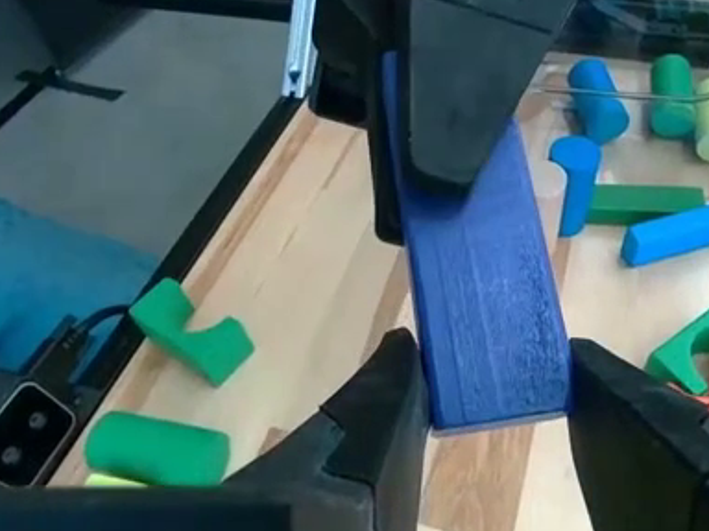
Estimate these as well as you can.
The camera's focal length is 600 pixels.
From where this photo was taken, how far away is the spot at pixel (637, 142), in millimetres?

Depth: 413 millimetres.

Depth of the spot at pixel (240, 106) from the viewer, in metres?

Depth: 1.94 metres.

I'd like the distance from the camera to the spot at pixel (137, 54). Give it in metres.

I'd say 2.23 metres.

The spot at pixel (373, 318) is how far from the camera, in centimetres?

I'd say 36 centimetres.

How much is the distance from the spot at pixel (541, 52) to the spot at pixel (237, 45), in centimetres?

They're about 224 centimetres apart.

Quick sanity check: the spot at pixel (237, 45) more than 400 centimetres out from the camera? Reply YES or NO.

NO

